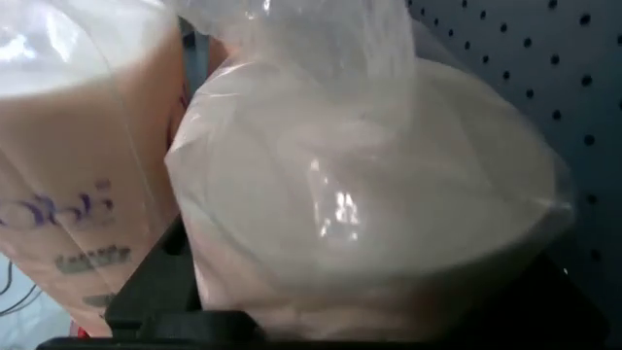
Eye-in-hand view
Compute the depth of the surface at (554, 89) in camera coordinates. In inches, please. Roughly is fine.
The camera is 8 inches from the surface at (554, 89).
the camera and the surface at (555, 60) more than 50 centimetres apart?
Nope
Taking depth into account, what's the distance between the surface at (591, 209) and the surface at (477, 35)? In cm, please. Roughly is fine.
Around 15 centimetres.
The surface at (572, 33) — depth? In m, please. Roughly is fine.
About 0.19 metres from the camera.
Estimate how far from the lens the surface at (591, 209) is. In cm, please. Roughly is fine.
Looks like 19 centimetres.
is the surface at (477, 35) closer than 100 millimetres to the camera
Nope
